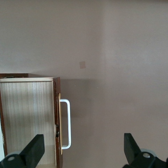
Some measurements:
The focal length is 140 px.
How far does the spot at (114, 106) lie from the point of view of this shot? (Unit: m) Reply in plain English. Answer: From the viewpoint of this photo, the spot at (114, 106) is 0.601 m away.
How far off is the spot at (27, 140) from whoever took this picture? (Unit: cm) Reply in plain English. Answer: Looking through the camera, the spot at (27, 140) is about 46.3 cm away.
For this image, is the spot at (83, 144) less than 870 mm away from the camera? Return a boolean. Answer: True
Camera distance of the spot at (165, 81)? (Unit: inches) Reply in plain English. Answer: The distance from the camera to the spot at (165, 81) is 23.1 in.
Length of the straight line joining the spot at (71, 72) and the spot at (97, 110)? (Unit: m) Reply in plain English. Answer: The segment joining the spot at (71, 72) and the spot at (97, 110) has a length of 0.202 m.
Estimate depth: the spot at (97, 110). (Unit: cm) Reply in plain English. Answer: In this image, the depth of the spot at (97, 110) is roughly 60.4 cm.
